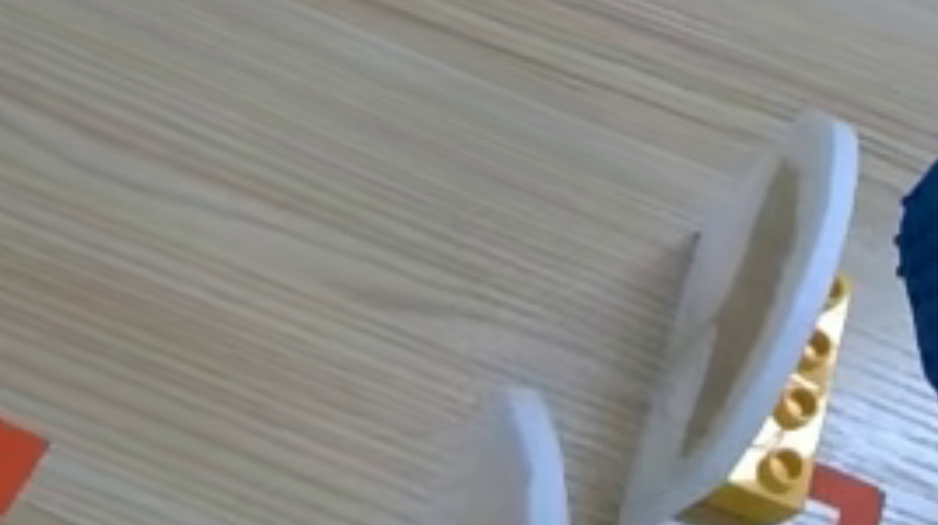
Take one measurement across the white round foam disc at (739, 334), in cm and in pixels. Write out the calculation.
Real size ≈ 9.1 cm
Edge pixels: (682, 508), (813, 113)
Apparent size = √((813 − 682)² + (508 − 113)²) = 416 px
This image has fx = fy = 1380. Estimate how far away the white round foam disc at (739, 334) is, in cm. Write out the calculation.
Distance = focal length × real size ÷ apparent size = 1380 × 9.1 ÷ 416 = 30.2 cm
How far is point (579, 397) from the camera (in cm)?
35.2
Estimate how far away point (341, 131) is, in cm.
37.7
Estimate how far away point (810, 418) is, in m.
0.332
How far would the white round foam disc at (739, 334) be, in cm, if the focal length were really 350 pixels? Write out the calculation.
Distance = focal length × real size ÷ apparent size = 350 × 9.1 ÷ 416 = 7.7 cm
